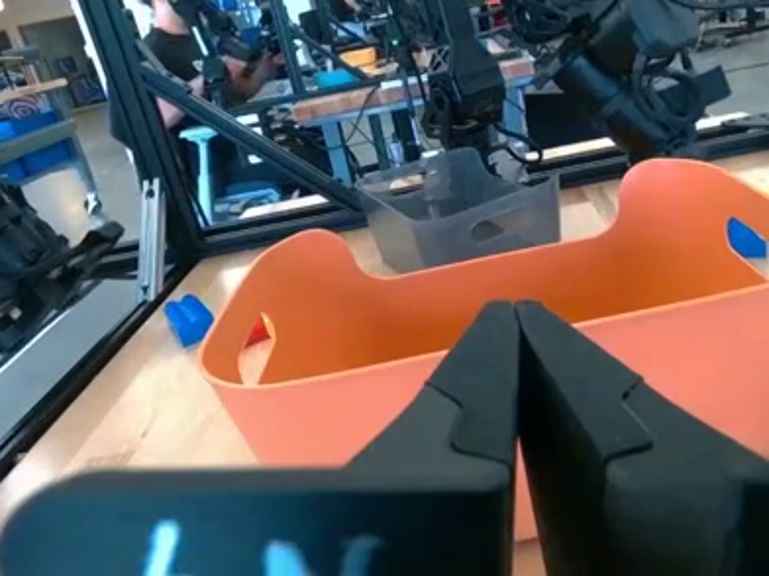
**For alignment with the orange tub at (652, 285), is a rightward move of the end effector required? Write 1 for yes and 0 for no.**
1

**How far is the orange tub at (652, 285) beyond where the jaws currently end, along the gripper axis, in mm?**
about 273 mm

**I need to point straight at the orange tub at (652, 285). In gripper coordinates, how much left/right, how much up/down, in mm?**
112 mm right / 129 mm down

